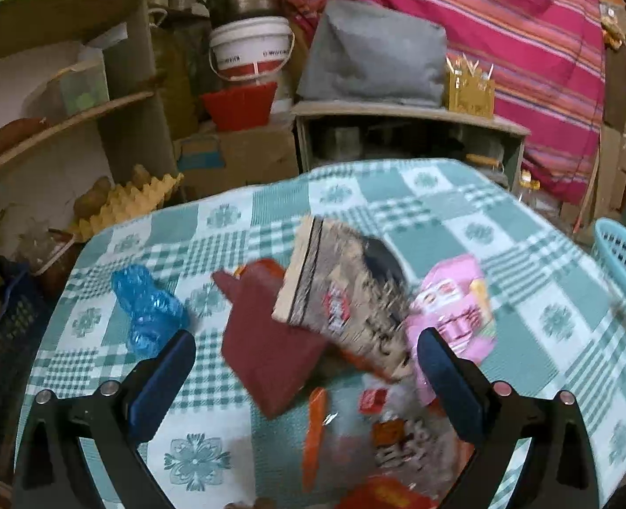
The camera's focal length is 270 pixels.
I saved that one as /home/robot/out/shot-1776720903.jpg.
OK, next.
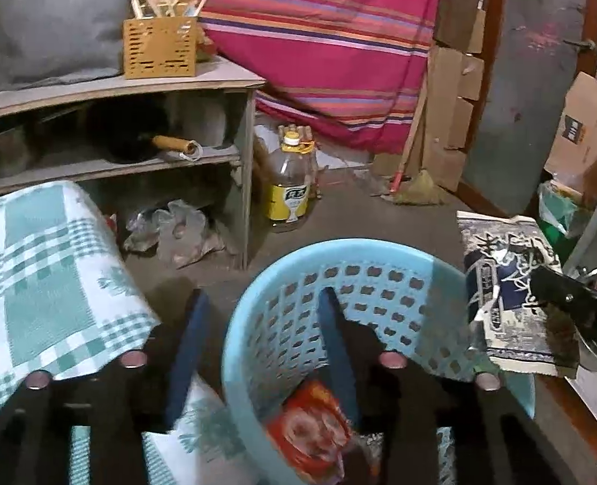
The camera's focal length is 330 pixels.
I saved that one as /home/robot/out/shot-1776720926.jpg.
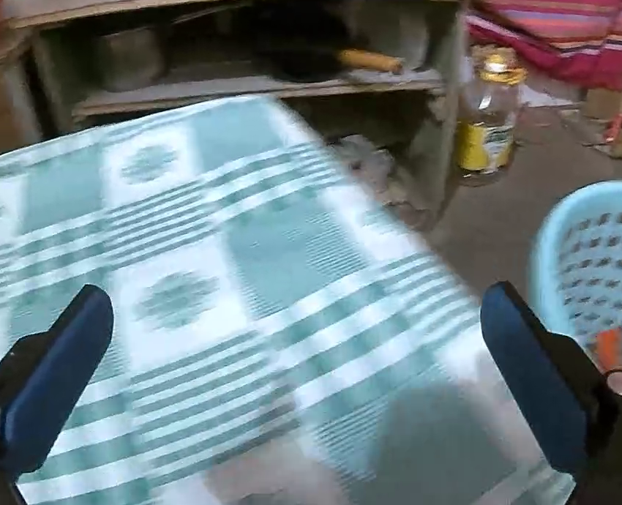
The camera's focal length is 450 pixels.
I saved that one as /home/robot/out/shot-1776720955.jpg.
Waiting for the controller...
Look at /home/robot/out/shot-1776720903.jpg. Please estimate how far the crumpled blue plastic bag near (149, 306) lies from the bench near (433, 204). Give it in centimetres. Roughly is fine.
36 cm

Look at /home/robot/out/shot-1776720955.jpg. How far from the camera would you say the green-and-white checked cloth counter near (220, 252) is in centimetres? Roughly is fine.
29 cm

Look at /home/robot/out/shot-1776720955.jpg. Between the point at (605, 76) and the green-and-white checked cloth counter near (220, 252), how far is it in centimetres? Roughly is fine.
153 cm

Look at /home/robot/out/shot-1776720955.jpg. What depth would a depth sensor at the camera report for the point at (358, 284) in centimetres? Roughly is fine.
27 cm

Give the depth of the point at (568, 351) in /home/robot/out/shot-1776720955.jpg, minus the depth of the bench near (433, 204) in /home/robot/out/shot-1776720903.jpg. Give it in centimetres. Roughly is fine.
-27 cm

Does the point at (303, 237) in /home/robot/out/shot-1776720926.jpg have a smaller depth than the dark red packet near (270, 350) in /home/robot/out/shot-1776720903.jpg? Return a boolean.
false

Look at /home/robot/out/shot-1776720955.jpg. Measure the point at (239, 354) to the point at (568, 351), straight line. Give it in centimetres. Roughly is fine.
19 cm

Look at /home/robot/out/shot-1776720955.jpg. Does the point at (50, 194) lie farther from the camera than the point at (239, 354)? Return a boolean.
true

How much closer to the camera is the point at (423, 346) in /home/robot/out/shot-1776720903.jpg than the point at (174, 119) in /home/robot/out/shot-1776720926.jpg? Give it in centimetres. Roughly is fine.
66 cm

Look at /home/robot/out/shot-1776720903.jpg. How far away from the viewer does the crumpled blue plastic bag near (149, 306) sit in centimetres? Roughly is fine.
19 cm

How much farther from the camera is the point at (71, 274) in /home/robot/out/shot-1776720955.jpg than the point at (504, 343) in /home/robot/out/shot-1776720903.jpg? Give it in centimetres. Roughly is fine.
11 cm

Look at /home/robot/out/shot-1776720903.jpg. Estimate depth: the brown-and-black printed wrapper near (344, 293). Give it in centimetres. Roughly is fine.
14 cm

